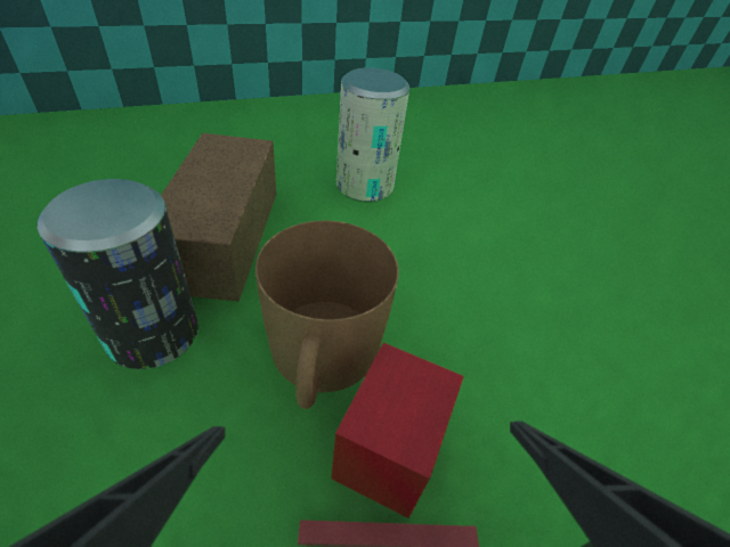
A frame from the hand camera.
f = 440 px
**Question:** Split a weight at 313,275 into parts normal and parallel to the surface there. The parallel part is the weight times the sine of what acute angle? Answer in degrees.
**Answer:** 86

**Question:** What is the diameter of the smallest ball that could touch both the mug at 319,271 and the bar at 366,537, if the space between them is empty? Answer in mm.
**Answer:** 61

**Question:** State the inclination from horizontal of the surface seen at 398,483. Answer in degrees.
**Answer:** 90

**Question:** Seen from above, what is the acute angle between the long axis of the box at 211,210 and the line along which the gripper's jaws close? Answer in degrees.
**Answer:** 86

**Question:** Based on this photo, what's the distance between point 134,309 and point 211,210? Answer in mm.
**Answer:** 109

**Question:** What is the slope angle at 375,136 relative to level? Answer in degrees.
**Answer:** 90

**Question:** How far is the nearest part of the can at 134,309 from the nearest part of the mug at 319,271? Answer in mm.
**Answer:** 52

